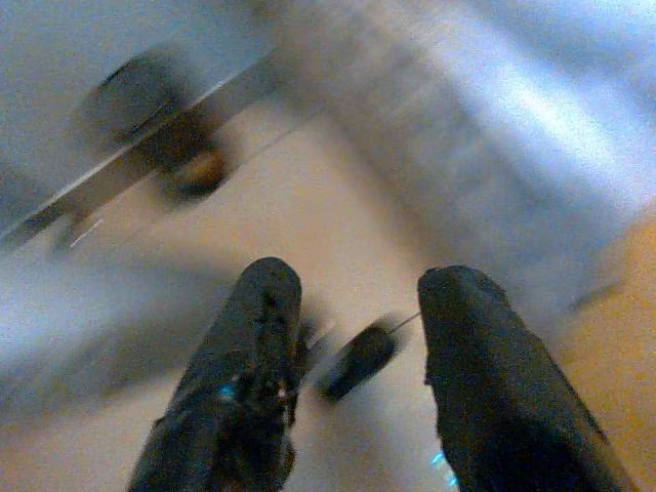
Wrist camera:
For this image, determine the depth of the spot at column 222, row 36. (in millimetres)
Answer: 913 mm
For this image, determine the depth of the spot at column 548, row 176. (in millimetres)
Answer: 222 mm
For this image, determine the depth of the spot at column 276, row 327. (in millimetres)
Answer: 73 mm
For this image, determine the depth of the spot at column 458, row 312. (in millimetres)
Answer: 76 mm
